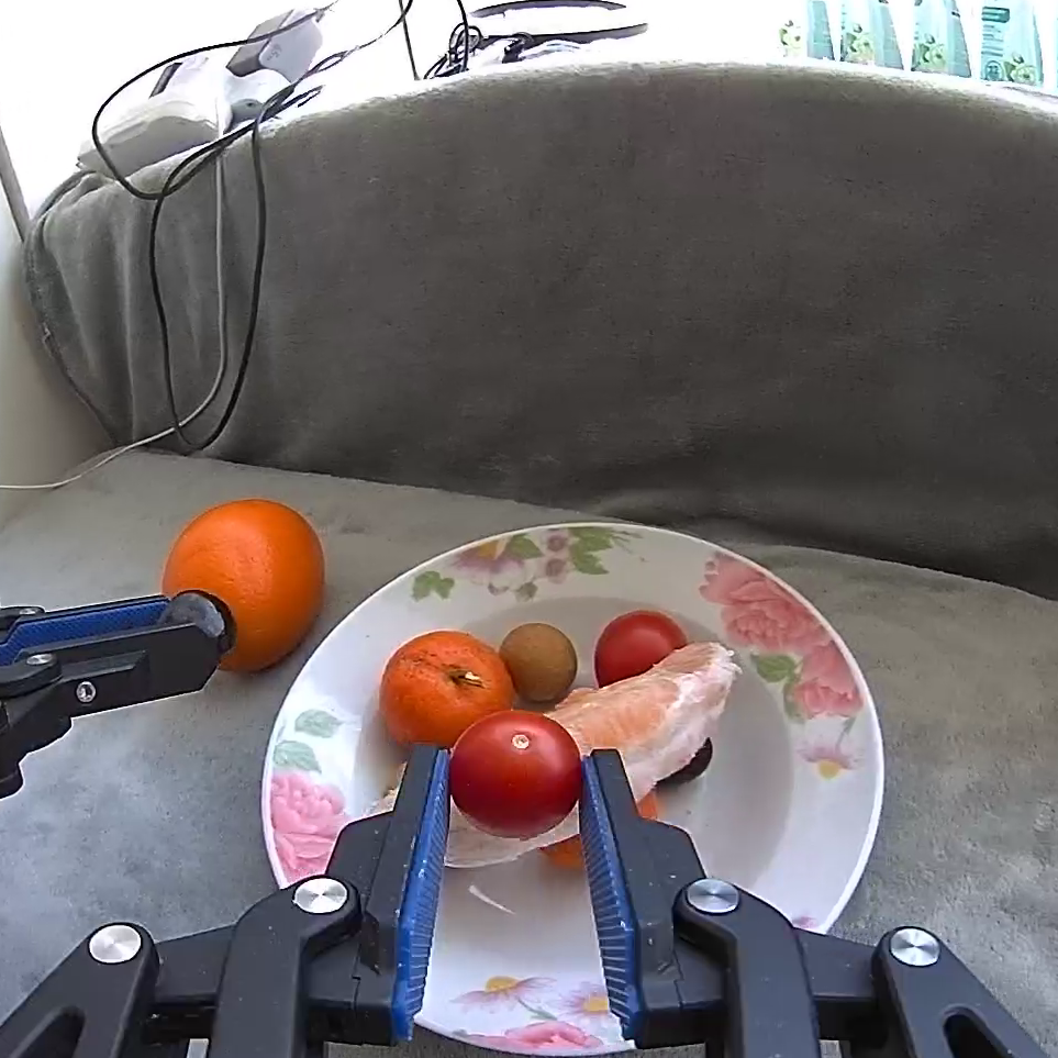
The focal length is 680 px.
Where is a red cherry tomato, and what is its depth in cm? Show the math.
Location: (516, 772)
Edge pixels: (515, 711), (515, 838)
Span in the image = 838 − 711 = 127 px
Actual span ≈ 2.3 cm
Depth = focal length × actual span ÷ span in the image = 680 × 2.3 ÷ 127 = 12.3 cm
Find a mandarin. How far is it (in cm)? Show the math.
Location: (442, 686)
Edge pixels: (382, 722), (498, 651)
Span in the image = √((498 − 382)² + (722 − 651)²) = 136 px
Actual span ≈ 4.2 cm
Depth = focal length × actual span ÷ span in the image = 680 × 4.2 ÷ 136 = 21.0 cm
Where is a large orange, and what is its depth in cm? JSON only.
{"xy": [246, 581], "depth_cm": 23.0}
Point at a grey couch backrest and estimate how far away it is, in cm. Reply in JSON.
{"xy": [722, 287], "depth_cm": 22.7}
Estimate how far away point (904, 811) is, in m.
0.174
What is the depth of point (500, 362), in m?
0.293
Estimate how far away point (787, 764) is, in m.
0.179
